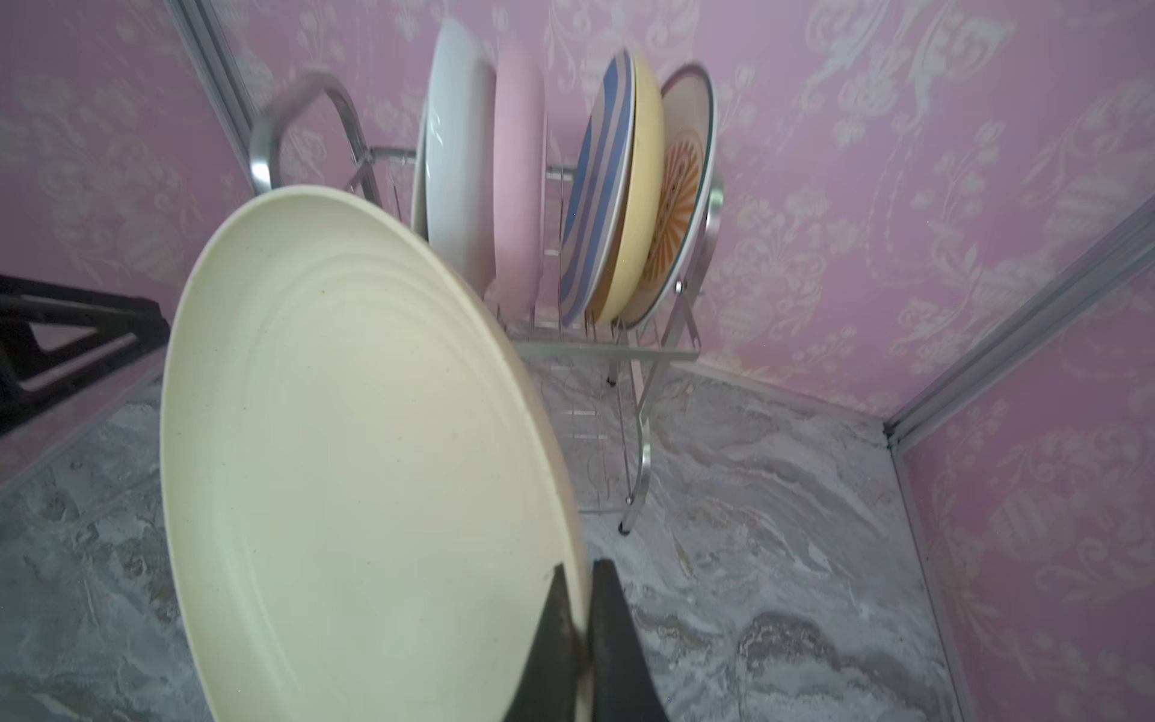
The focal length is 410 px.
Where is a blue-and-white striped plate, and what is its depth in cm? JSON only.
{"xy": [611, 174], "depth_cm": 26.2}
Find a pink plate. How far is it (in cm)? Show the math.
Position in the image: (519, 106)
Edge pixels: (494, 181), (544, 182)
Apparent size = √((544 − 494)² + (182 − 181)²) = 50 px
Real size ≈ 3.1 cm
Depth = focal length × real size ÷ apparent size = 410 × 3.1 ÷ 50 = 25.4 cm
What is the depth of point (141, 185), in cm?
57.6
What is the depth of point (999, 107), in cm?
41.5
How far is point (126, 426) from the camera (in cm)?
53.9
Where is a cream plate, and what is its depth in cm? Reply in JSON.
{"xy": [370, 517], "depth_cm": 14.2}
